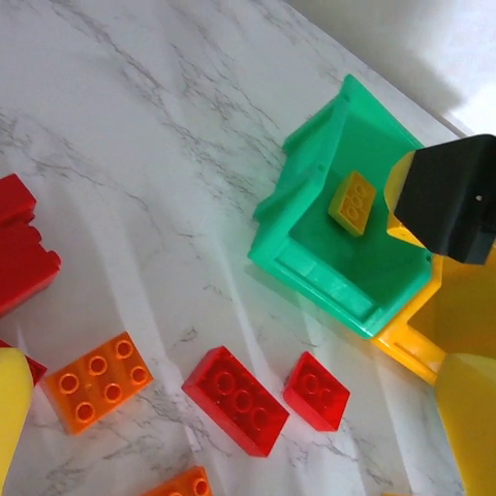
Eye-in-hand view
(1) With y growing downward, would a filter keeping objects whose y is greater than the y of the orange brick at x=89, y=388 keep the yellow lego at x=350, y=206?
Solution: no
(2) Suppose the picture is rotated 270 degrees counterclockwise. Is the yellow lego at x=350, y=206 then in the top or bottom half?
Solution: bottom
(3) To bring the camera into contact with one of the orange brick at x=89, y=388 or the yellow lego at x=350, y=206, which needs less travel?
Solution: the orange brick
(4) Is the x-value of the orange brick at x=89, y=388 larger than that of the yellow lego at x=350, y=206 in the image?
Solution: no
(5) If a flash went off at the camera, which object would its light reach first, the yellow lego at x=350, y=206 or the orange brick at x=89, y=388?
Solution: the orange brick
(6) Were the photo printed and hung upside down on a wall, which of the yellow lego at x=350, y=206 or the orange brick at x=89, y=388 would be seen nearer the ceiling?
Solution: the orange brick
